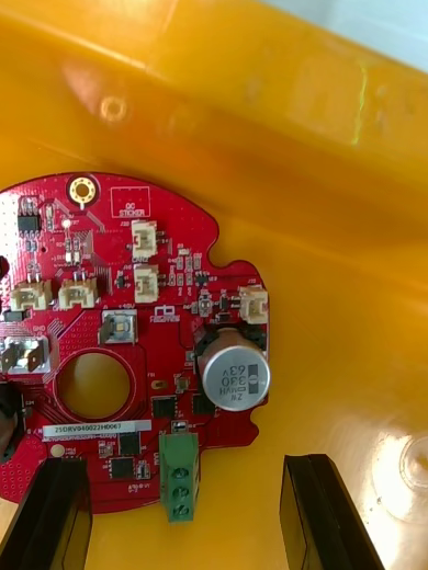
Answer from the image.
Question: Between the round red circuit board at (59, 244) and the spot at (360, 392), which is nearer the lens?
Answer: The round red circuit board at (59, 244).

Question: I'd like to know the distance between the round red circuit board at (59, 244) and the spot at (145, 431).
Answer: 5.4 centimeters.

Question: Would the spot at (369, 408) be more than 5.6 centimeters from the camera in this shot? True or false?
Answer: True.

